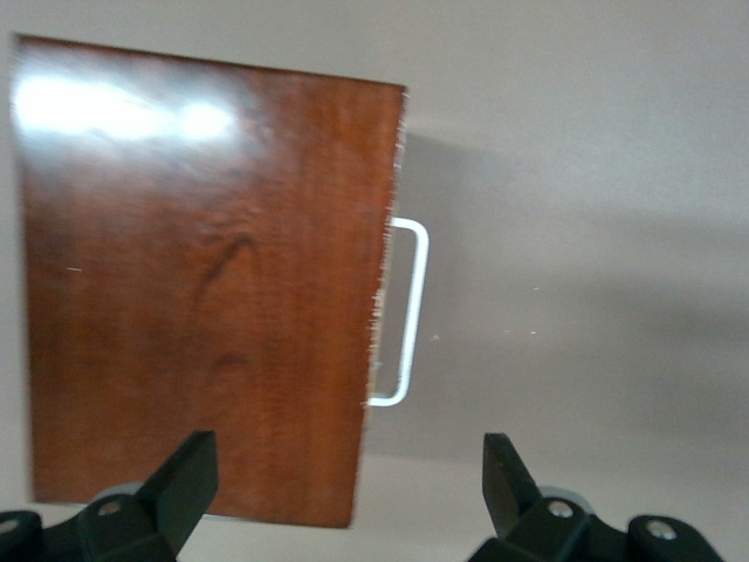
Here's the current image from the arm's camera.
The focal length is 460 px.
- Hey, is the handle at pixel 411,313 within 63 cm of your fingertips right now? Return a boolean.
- true
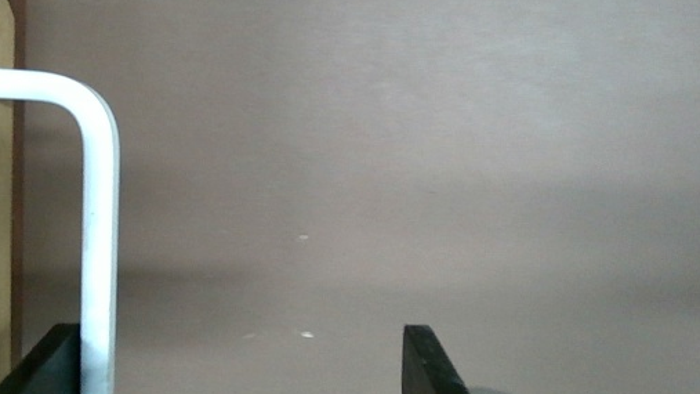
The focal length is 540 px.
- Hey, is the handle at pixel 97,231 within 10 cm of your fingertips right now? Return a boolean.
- true
